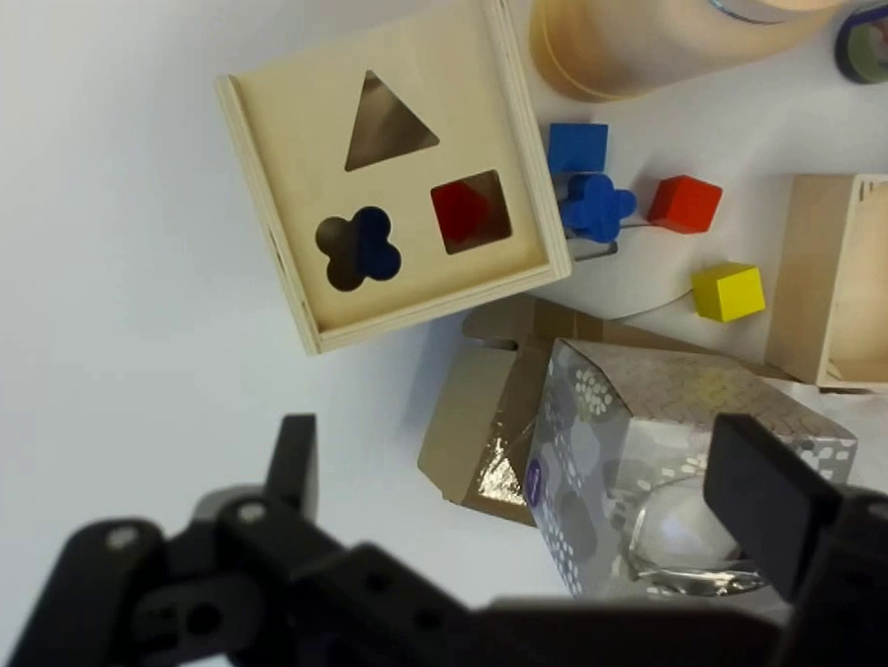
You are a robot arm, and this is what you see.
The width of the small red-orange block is 4 cm.
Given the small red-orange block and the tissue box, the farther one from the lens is the small red-orange block.
